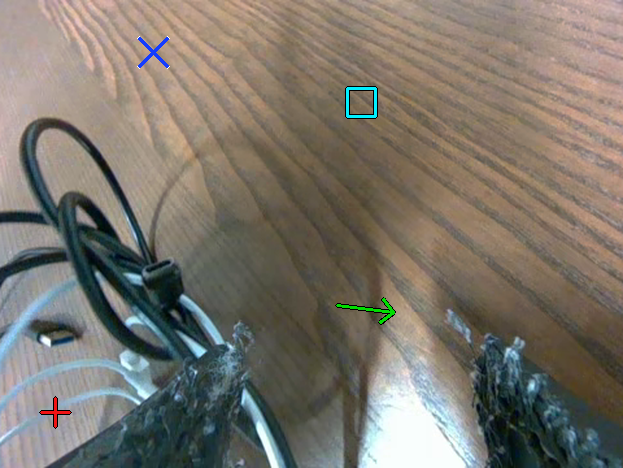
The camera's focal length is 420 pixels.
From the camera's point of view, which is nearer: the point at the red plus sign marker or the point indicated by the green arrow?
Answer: Should be the point indicated by the green arrow.
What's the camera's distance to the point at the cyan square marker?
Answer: Looks like 183 millimeters.
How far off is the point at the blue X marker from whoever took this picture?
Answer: About 302 millimeters.
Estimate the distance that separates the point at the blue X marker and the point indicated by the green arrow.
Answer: They're about 261 millimeters apart.
